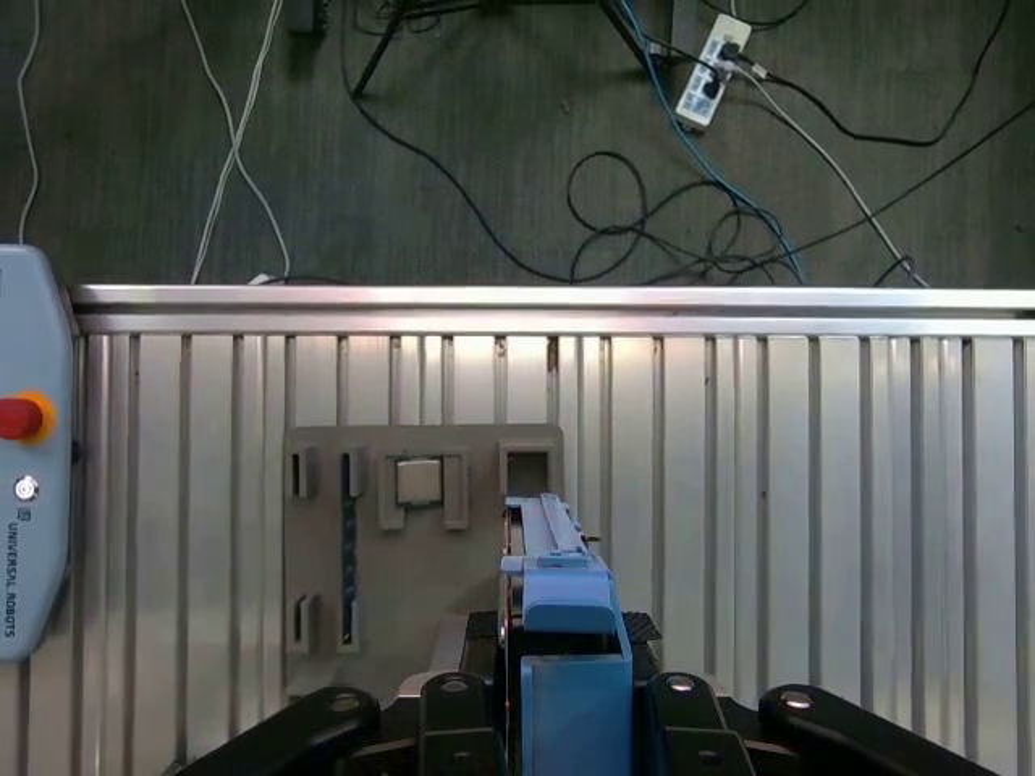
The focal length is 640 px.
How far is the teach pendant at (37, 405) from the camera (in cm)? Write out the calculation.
Actual size ≈ 28.4 cm
Edges: (37, 249), (37, 645)
Size in the image = 645 − 249 = 396 px
Distance from the camera = focal length × actual size / size in the image = 640 × 28.4 / 396 = 45.9 cm
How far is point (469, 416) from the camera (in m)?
0.488
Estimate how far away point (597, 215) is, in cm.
134.4
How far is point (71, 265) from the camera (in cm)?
133.9
